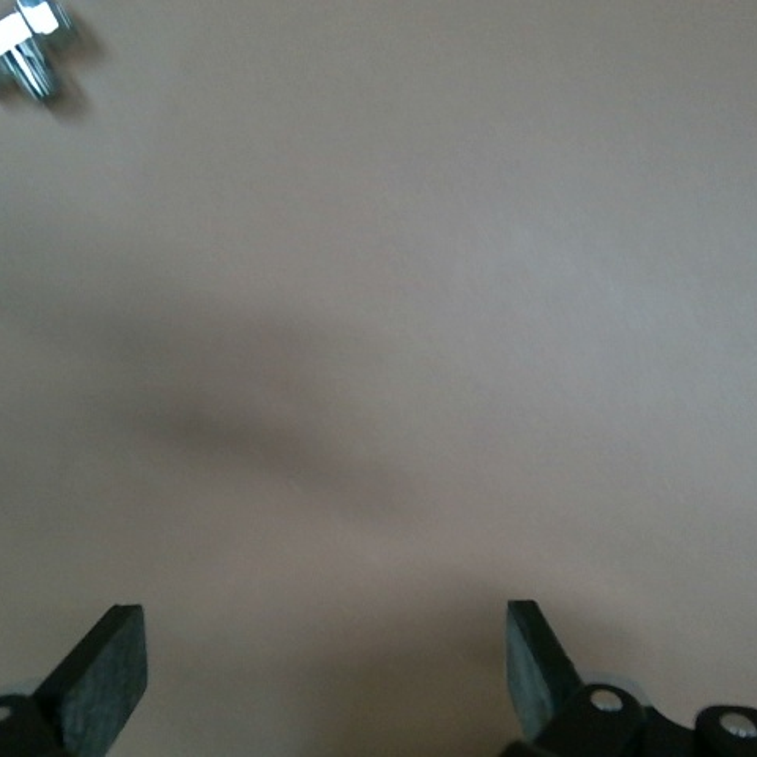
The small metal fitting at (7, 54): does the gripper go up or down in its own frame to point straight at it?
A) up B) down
A
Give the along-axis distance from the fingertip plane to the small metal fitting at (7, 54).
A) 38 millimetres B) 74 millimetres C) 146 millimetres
C
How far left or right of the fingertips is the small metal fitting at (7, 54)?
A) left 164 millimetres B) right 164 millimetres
A
